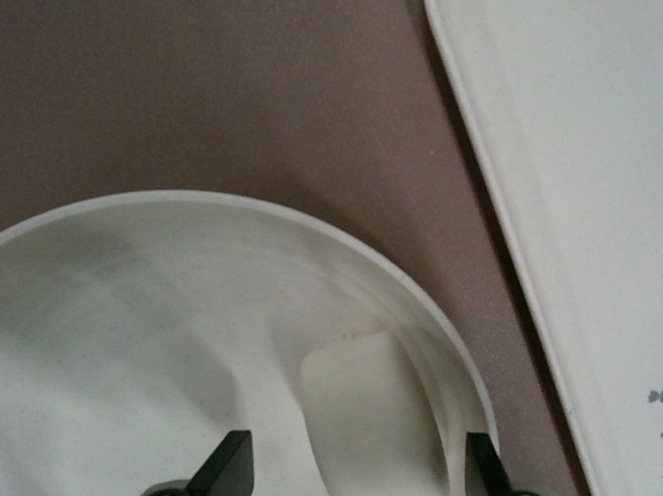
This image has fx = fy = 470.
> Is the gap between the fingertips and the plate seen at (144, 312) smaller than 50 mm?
No
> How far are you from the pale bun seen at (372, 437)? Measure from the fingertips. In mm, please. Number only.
25
